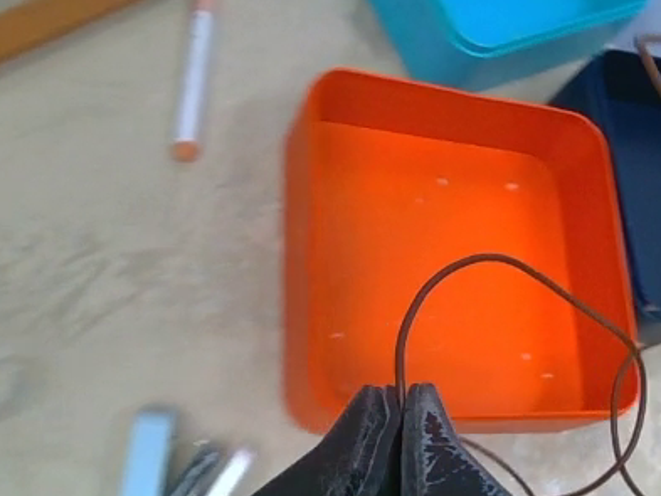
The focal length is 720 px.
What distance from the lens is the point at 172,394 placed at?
362 mm

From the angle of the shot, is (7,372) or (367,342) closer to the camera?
(7,372)

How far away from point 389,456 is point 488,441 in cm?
31.7

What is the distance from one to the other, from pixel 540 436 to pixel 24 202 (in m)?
0.301

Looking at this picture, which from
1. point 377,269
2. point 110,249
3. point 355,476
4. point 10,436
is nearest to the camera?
point 355,476

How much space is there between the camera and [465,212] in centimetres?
44.6

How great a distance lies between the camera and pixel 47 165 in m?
0.387

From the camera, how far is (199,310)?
0.381 m

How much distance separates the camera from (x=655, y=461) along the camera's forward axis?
422 mm

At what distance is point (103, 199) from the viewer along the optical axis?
0.388 metres

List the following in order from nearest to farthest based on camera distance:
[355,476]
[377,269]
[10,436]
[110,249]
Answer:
[355,476] → [10,436] → [110,249] → [377,269]

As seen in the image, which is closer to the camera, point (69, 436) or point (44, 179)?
point (69, 436)

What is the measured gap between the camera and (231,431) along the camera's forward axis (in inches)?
14.28

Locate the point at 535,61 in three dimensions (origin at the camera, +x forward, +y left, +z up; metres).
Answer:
(0.481, -0.140, 0.127)

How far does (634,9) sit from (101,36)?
34.5cm

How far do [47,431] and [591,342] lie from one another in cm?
29.7

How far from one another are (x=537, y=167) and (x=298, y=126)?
17.5cm

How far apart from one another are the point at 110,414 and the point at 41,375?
0.115ft

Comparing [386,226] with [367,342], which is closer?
[367,342]

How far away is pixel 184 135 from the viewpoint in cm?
40.2

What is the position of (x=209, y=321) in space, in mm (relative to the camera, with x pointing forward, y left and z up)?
(380, 60, -38)

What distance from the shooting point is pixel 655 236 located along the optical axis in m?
0.484

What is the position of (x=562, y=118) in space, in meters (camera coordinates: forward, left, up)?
(0.428, -0.142, 0.079)
